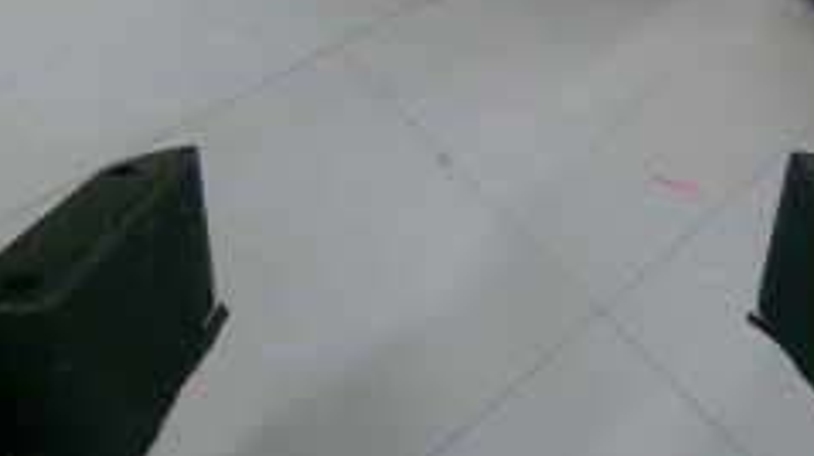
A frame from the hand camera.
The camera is 13.8 centimetres above the table.
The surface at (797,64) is 0.0 centimetres above the table.
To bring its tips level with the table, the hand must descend 4.7 centimetres.
